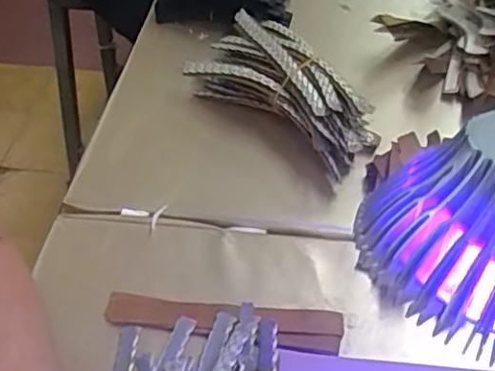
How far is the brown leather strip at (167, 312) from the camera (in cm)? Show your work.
Opposite edges: (105, 312), (344, 333)
Real size ≈ 17.0 cm
Size in the image = √((344 - 105)² + (333 - 312)²) = 240 px
Focal length ≈ 630 px
Distance = focal length × real size / size in the image = 630 × 17.0 / 240 = 44.6 cm
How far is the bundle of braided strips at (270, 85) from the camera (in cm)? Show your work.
Opposite edges: (213, 43), (375, 148)
Real size ≈ 18.2 cm
Size in the image = √((375 - 213)² + (148 - 43)²) = 193 px
Distance = focal length × real size / size in the image = 630 × 18.2 / 193 = 59.4 cm
